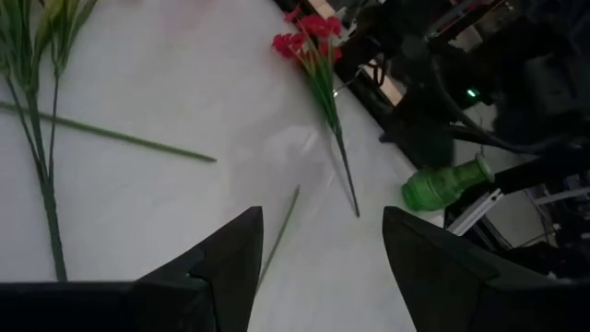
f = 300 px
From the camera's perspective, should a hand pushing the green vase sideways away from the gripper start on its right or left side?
Left
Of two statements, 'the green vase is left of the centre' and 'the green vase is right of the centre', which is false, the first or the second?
The first
